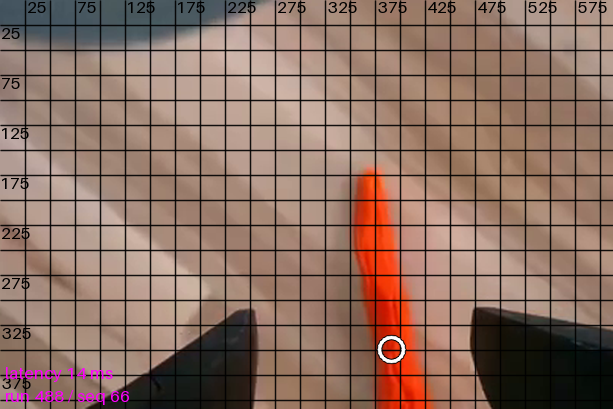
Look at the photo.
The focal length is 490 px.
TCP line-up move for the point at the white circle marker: Right by 0.7 in, down by 2.1 in
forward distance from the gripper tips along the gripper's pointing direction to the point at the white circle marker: 3.0 in
